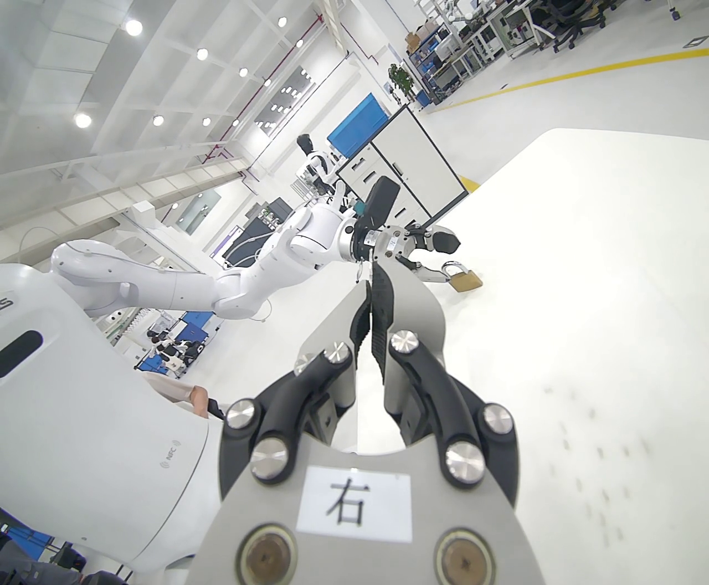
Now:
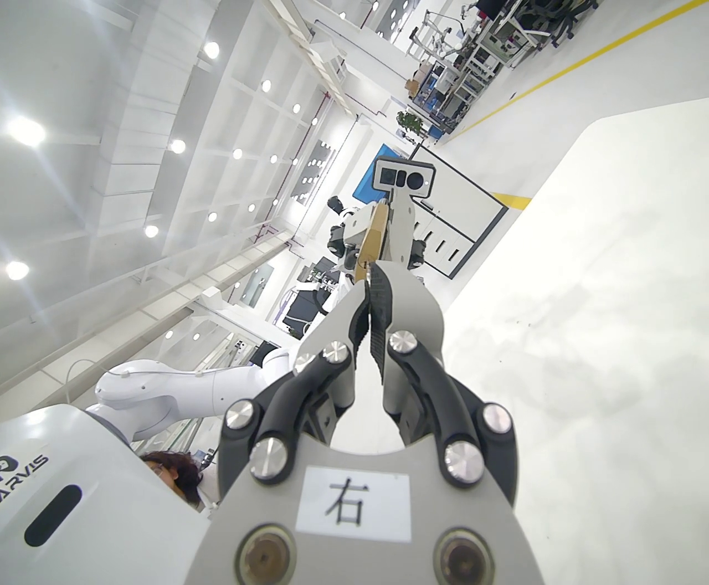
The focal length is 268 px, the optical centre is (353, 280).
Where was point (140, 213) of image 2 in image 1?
[73, 96]
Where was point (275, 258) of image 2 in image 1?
[223, 187]
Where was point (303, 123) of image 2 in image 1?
[286, 41]
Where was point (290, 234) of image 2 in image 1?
[246, 163]
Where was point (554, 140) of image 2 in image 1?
[522, 141]
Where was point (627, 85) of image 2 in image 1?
[599, 109]
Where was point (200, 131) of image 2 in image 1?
[164, 16]
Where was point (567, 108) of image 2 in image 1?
[542, 115]
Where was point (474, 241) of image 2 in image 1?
[431, 216]
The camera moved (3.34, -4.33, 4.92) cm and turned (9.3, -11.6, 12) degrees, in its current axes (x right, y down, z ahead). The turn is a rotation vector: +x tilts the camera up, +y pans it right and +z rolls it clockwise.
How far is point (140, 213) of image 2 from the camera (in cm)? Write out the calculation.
Same point in image 1: (73, 96)
Lens distortion: too large to triangulate
Depth: about 353.5 cm
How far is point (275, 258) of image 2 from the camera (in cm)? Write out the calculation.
Same point in image 1: (223, 187)
Lens distortion: small
Corrected for the turn = (223, 187) rotated by (-9.3, 11.6, -12) degrees = (277, 259)
Parallax in x = 277 - 275 = 2 px, too small to triangulate
Depth: about 622.6 cm
